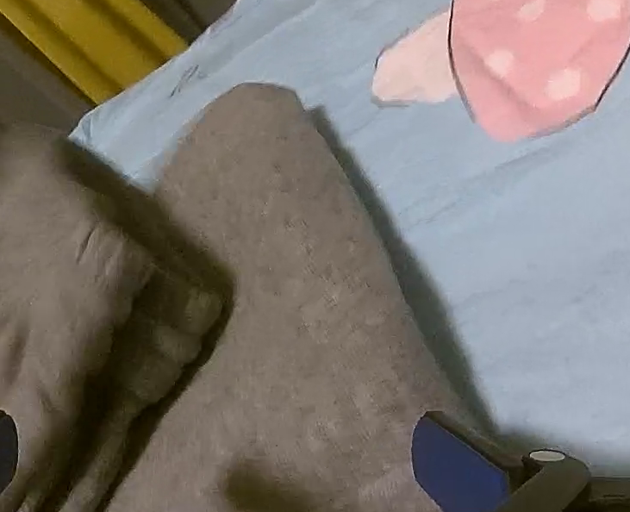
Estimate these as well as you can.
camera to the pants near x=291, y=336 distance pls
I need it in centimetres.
21.5 cm
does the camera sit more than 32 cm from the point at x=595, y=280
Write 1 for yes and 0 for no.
0
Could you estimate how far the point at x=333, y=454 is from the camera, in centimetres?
18.3 cm
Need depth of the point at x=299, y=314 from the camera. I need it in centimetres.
21.8 cm
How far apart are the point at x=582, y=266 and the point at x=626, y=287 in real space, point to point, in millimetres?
19 mm
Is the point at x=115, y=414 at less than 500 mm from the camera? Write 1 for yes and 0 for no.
1
